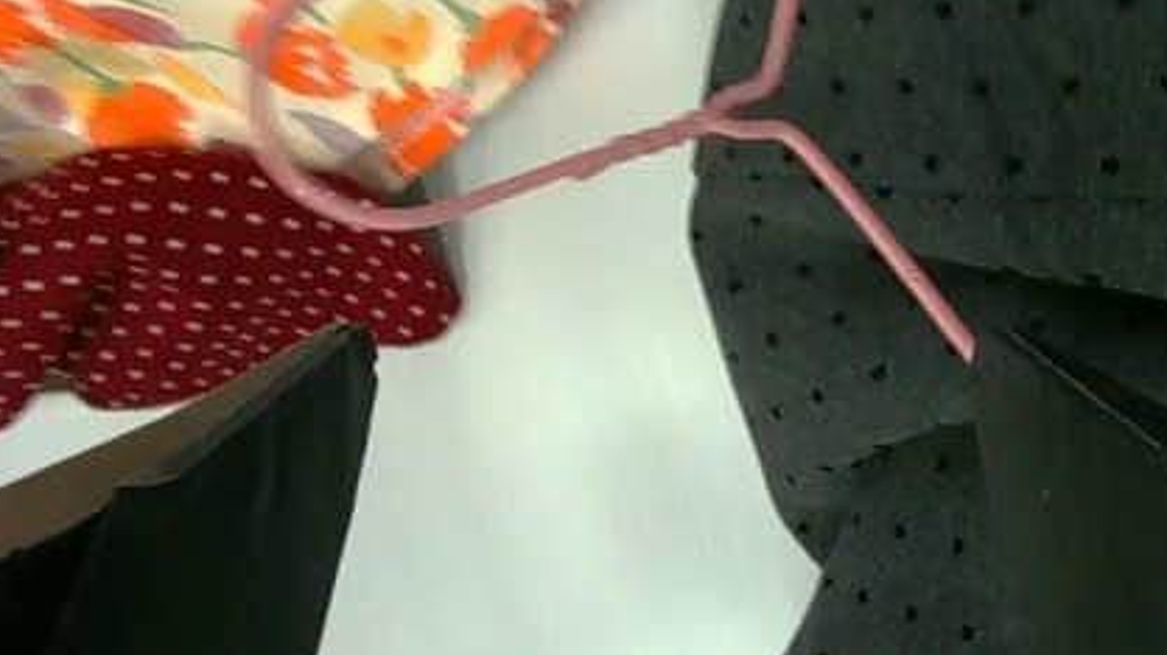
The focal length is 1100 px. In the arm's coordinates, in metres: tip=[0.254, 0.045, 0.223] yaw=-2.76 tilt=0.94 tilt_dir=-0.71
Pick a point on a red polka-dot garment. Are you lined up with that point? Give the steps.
Red polka-dot garment: pixel (146, 275)
Where the gripper would land if it went straight down: (974, 254)
Gap right in the picture ~ -0.271 m
Gap up in the picture ~ -0.018 m
Picture right, in the arm's axes = (cos(yaw), sin(yaw)) = (cos(-2.76), sin(-2.76)) = (-0.928, -0.372)
Picture up, in the arm's axes = (-sin(yaw), cos(yaw)) = (0.372, -0.928)
Move = gap right * picture right + gap up * picture up = -0.271 * (-0.928, -0.372) + (-0.018) * (0.372, -0.928) = (0.245, 0.118) m
Goal = tip + move = (0.254, 0.045) + (0.245, 0.118) = (0.499, 0.163) m
Length of the move = sqrt(0.245**2 + 0.118**2) = 0.272 m
Lined up (within 0.02 m)? 0.272 >= 0.02, so no
